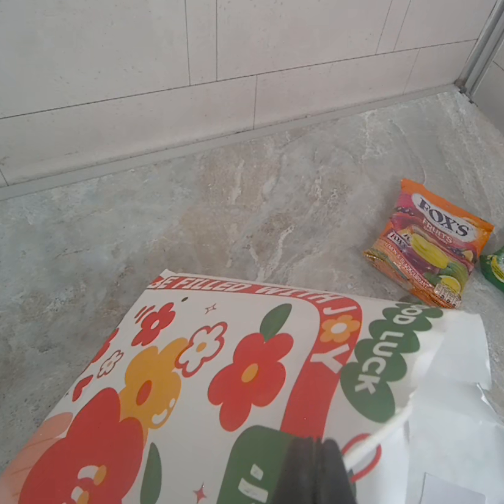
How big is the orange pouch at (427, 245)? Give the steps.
Physical span ≈ 12.4 cm
Edge pixels: (387, 224), (473, 269)
Span in the image = √((473 − 387)² + (269 − 224)²) = 97 px
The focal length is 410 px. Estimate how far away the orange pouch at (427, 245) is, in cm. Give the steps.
Depth = focal length × physical span / span in the image = 410 × 12.4 / 97 = 52.4 cm
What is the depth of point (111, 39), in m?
0.45
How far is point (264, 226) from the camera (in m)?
0.52
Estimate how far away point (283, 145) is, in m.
0.61
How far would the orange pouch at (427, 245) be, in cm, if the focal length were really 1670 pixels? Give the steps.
Depth = focal length × physical span / span in the image = 1670 × 12.4 / 97 = 213.5 cm
